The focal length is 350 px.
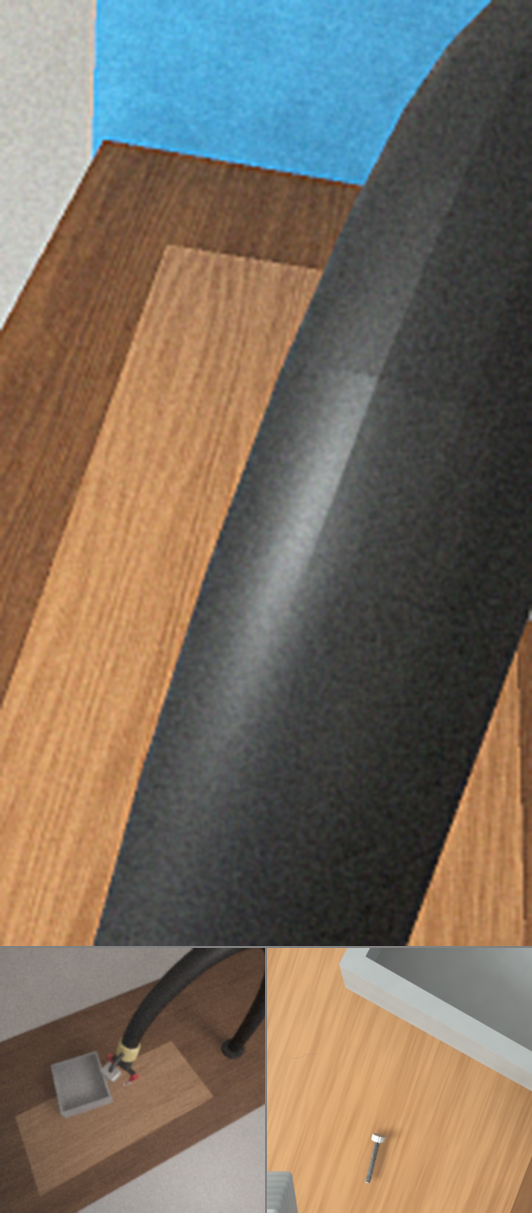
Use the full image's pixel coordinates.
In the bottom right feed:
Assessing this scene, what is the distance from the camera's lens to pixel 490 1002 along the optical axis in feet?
0.60

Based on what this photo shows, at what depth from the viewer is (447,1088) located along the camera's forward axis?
18.9 cm

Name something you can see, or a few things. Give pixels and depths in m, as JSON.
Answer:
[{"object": "bolt", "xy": [377, 1141], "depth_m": 0.180}]

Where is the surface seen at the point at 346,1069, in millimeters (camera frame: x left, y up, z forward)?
(28, 6, 182)

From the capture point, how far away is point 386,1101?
18.6cm

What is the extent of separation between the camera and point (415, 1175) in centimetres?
19.1

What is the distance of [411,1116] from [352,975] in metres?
0.08

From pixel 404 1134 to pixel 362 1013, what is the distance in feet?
0.22

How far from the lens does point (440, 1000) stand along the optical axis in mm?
134

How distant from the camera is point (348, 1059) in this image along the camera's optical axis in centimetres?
18.2

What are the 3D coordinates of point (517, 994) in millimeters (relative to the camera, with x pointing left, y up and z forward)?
(-62, 45, 185)

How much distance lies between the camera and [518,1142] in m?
0.20

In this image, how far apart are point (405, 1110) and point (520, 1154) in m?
0.07

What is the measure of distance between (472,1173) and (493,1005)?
3.60 inches

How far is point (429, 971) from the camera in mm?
179
